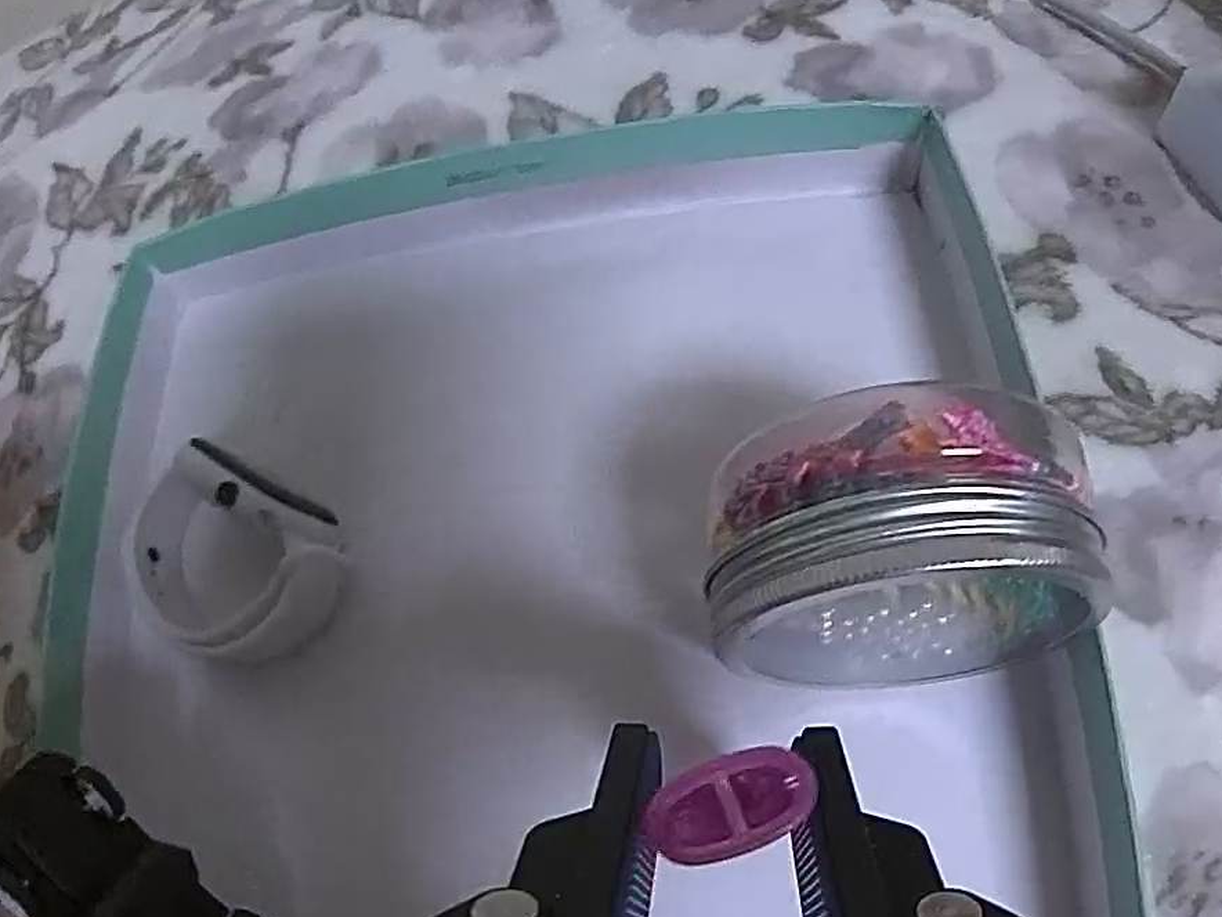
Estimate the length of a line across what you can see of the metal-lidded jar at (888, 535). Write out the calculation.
Real size ~ 6.0 cm
Edges: (710, 565), (1088, 503)
Size in the image = sqrt((1088 - 710)**2 + (565 - 503)**2) = 383 px
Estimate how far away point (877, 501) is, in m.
0.12
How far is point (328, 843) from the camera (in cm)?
16.5
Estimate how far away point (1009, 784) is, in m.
0.16
